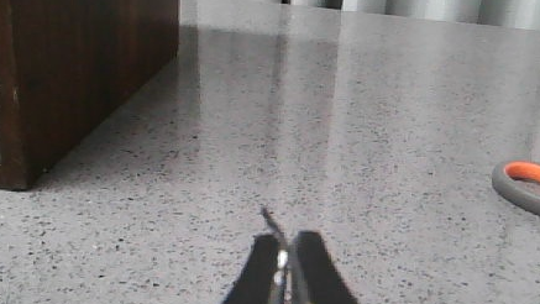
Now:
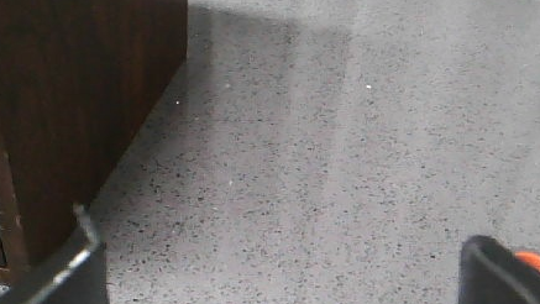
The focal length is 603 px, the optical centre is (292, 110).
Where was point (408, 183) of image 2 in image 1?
[400, 129]
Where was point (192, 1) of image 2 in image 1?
[182, 23]
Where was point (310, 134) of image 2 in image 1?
[301, 100]
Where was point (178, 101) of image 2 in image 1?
[170, 80]
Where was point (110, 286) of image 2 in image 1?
[105, 189]
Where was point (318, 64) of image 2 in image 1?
[305, 61]
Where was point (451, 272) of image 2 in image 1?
[450, 183]
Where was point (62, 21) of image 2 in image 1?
out of view
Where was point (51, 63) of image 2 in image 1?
out of view
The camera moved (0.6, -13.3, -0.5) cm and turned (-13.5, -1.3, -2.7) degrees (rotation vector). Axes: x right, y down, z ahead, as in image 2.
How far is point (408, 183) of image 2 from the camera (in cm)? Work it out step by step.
In image 1: (400, 129)
Lens distortion: small
Without the rotation = (400, 129) rotated by (13.5, 1.3, 2.7) degrees = (419, -9)
Shift in y = -9 - 183 = -192 px
Pixels from centre = -9 - 110 = -119 px
Depth = (focal length × move down - pixels from centre × move ahead) / shift = (603 × (-13.3) - (-119) × (-0.5)) / (-192) = (-8019.9 - 59.5) / (-192) = -8079.4 / (-192) = 42.1 cm
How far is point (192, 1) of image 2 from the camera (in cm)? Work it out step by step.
In image 1: (182, 23)
Lens distortion: small
Without the rotation = (182, 23) rotated by (13.5, 1.3, 2.7) degrees = (197, -135)
Shift in y = -135 - 1 = -136 px
Pixels from centre = -135 - 110 = -245 px
Depth = (focal length × move down - pixels from centre × move ahead) / shift = (603 × (-13.3) - (-245) × (-0.5)) / (-136) = (-8019.9 - 122.5) / (-136) = -8142.4 / (-136) = 59.9 cm
